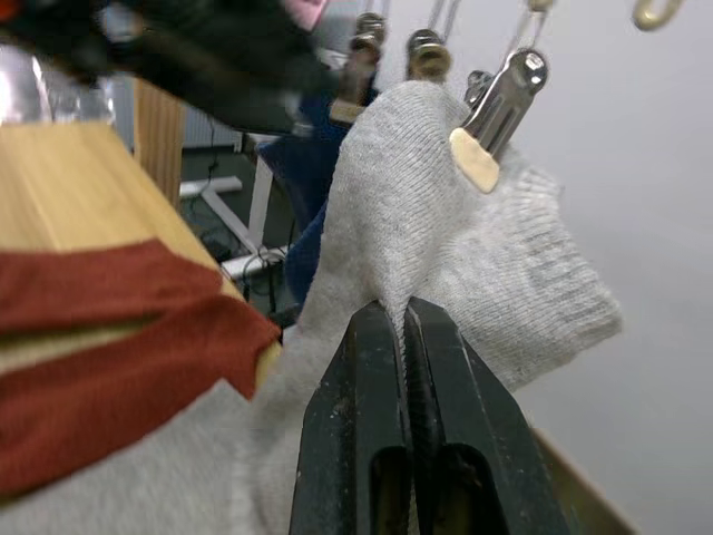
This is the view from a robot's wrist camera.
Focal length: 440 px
Along the viewing direction, how far away is the point at [538, 237]? Answer: 11.3 centimeters
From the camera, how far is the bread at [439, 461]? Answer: bread not found
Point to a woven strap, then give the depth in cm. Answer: not in this picture
At which pixel can you see a light grey sock, and how far away, in cm? Answer: [446, 212], 11.4 centimeters
